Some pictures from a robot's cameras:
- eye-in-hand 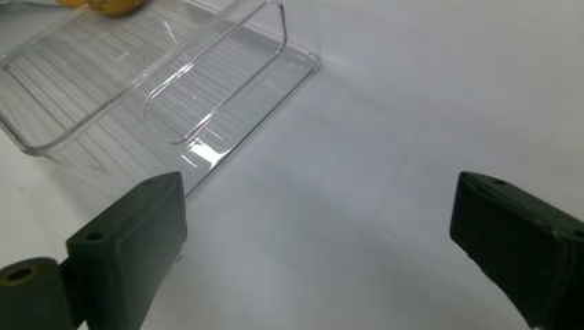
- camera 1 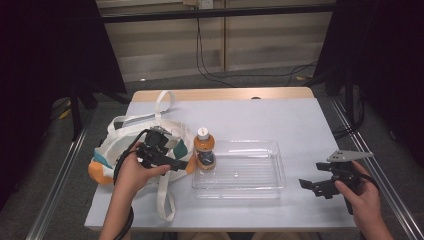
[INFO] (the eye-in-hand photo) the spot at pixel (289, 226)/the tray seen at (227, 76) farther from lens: The tray seen at (227, 76).
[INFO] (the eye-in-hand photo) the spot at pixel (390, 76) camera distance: 19 cm.
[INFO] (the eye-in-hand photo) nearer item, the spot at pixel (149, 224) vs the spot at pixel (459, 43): The spot at pixel (149, 224).
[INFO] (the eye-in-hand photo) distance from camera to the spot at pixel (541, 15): 19 cm.
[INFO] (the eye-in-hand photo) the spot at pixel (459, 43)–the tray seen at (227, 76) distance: 16 cm.
